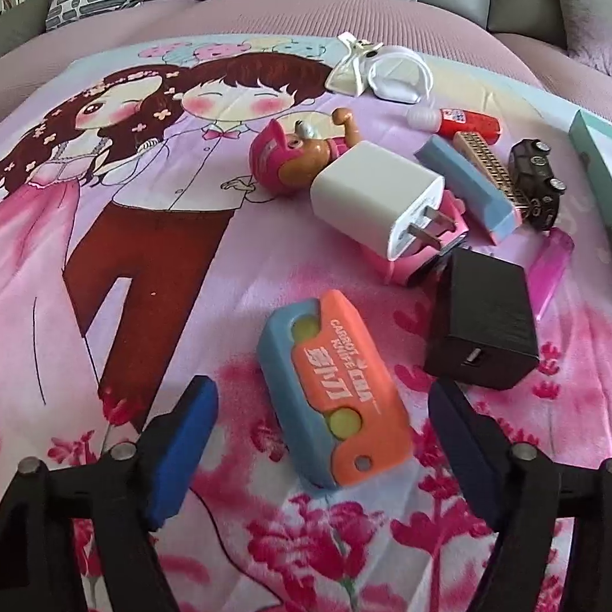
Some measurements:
1. How much is the width of the orange-and-blue toy? Report lengths in inches. Use a full sentence.
A gripper closing on the orange-and-blue toy needs an opening of about 1.6 inches.
2. How much distance separates the camera from the white plug? Report lengths in inches. Use a full sentence.
The camera is separated from the white plug by 5.2 inches.
3. Depth of the orange-and-blue toy from the viewer? Report lengths in inches. Use a full sentence.
The z-distance from the camera to the orange-and-blue toy is 4.2 inches.
